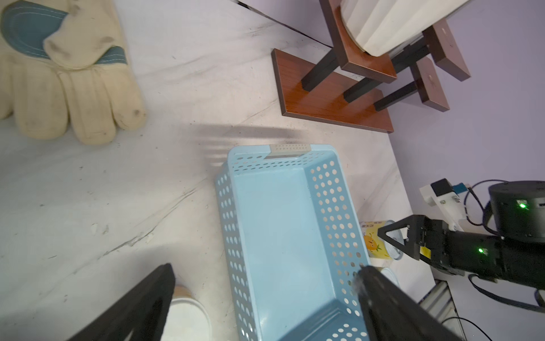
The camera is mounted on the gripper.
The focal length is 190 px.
to reach the light-blue basket at x=333, y=207 do the jaws go right? Return a boolean. True
